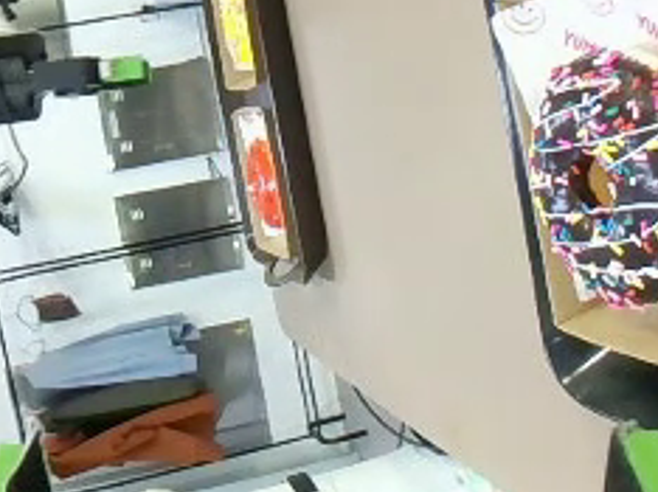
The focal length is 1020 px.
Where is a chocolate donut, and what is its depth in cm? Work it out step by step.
Pixel: (614, 172)
Edge pixels: (613, 54), (613, 305)
Size in pixels = 305 − 54 = 251 px
Physical size ≈ 8.9 cm
Depth = focal length × physical size / size in pixels = 1020 × 8.9 / 251 = 36.2 cm
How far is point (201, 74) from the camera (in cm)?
467.3
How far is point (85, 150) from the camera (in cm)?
456.1
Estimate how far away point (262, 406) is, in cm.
459.0
